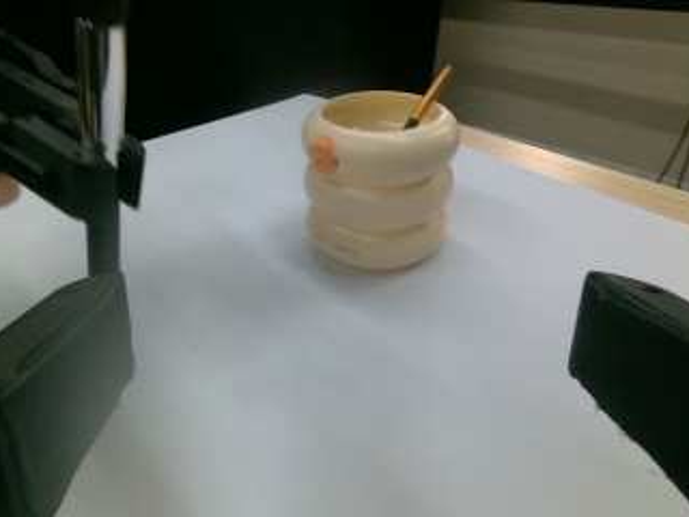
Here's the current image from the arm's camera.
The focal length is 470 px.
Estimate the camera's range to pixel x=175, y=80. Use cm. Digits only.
85.9
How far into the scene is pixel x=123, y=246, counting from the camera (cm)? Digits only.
35.7
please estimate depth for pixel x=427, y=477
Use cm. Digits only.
20.9
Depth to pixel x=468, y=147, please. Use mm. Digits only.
502
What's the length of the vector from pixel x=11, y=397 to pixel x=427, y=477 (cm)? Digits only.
19.0
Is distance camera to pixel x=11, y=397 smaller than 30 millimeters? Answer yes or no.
No
